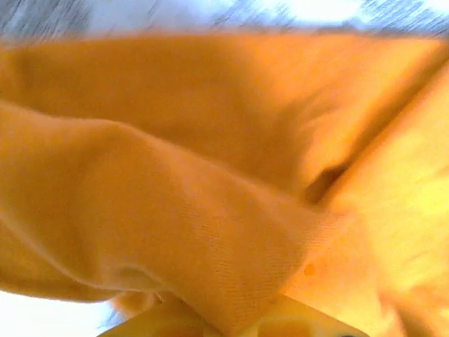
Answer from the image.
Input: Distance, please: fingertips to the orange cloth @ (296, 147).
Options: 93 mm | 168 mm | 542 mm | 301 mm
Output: 93 mm
